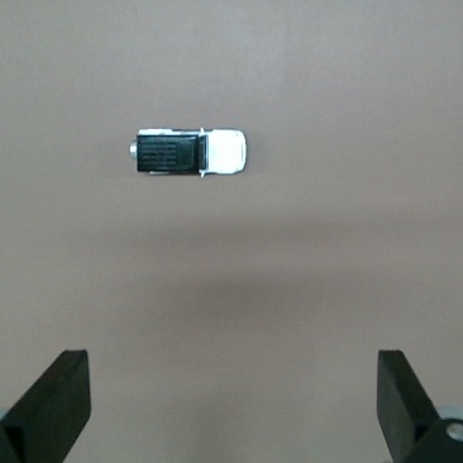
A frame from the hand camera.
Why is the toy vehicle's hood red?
The toy vehicle's hood is white, not red.

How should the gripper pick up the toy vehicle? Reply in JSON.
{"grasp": "close the fingers across its two long sides", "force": "gentle", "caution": "avoid pressing on the side mirrors"}

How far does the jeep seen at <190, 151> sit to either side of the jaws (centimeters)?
About 7.6 cm left, I think.

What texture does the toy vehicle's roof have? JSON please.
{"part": "roof", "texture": "ridged"}

